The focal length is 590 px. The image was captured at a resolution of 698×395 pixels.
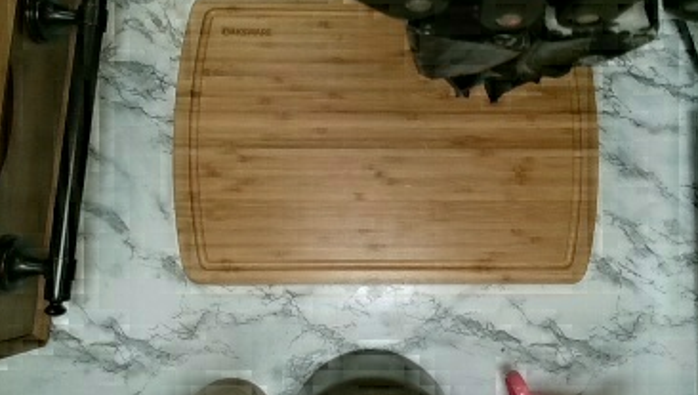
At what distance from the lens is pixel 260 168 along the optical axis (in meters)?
0.587

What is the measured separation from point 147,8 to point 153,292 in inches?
11.61

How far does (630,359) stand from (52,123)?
1.975 ft

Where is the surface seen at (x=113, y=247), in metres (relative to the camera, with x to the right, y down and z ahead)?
(-0.236, 0.050, 0.603)

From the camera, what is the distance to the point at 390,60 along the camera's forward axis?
0.597m

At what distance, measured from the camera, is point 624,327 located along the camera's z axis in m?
0.583

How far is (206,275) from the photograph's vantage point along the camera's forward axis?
0.579 m

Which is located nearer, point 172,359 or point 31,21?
point 31,21

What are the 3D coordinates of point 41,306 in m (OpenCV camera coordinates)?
(-0.287, 0.102, 0.566)

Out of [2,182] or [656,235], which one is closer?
[2,182]

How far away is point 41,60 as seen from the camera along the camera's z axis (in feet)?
1.765

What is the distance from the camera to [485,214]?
0.578 meters

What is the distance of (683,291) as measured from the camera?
58.6cm

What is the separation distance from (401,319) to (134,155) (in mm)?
318

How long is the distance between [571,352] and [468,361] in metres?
0.104

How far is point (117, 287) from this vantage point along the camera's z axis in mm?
599
